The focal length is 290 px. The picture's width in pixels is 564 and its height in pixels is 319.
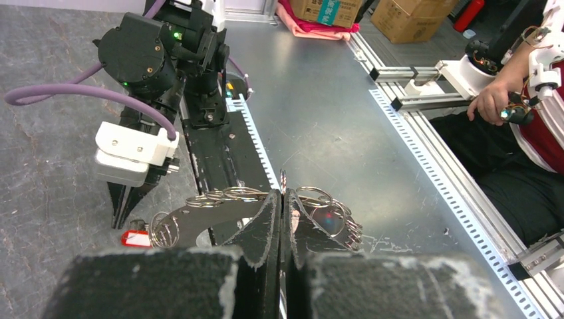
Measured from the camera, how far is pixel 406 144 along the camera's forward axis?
0.656 metres

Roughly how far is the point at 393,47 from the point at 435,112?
217.8cm

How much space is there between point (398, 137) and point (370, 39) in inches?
94.06

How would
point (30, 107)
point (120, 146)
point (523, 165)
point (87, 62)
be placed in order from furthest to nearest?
point (523, 165), point (87, 62), point (30, 107), point (120, 146)

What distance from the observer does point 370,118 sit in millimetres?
673

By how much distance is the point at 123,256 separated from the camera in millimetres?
34

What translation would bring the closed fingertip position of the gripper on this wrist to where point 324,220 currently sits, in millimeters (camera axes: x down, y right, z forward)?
(18, 26, 28)

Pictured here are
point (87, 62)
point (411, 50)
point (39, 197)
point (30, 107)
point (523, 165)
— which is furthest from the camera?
point (411, 50)

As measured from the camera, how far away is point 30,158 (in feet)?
1.323

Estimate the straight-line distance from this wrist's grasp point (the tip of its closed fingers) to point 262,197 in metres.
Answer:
0.017

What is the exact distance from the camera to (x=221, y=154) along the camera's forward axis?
49.7 cm

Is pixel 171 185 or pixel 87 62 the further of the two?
pixel 87 62

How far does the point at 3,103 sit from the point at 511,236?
3.089 feet

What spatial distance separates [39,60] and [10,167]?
0.226 metres

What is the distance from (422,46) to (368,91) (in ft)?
8.895

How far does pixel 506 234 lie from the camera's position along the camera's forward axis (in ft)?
1.911

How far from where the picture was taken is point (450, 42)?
10.616 feet

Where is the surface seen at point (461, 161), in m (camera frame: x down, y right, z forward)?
(0.002, 0.526, 0.859)

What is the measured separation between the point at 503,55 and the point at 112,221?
39.15 inches

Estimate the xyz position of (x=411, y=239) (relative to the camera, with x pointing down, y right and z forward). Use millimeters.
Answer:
(140, 221, 506)

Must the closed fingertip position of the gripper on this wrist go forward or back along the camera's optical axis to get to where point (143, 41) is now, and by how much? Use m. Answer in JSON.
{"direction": "forward", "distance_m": 0.112}

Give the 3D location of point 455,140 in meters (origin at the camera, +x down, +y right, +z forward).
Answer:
(-0.061, 0.516, 0.871)

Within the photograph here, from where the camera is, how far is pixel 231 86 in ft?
1.981

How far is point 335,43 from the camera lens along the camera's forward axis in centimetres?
82.7

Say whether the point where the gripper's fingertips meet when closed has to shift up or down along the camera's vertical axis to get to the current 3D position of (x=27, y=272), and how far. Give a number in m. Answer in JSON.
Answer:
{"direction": "down", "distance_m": 0.111}

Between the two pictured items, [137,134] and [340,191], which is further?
[340,191]
